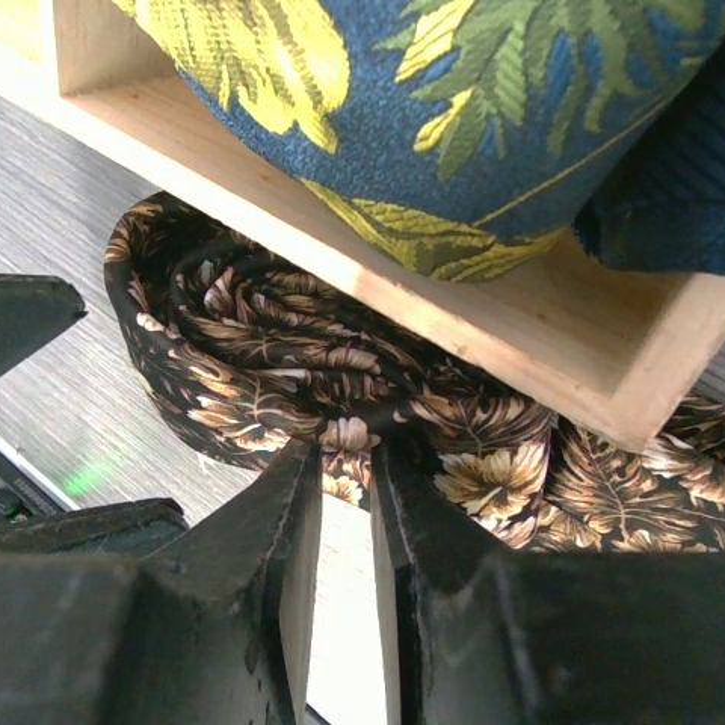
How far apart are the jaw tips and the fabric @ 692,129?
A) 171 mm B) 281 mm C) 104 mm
C)
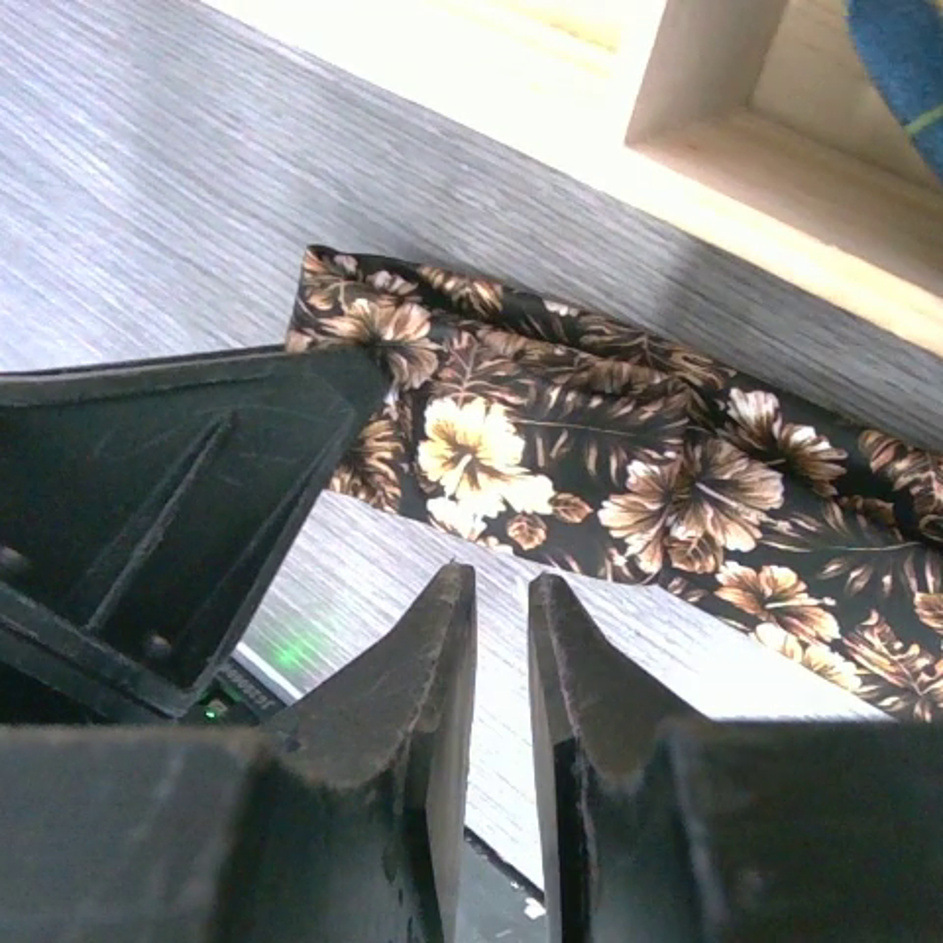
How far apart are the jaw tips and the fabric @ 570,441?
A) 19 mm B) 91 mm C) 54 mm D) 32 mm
D)
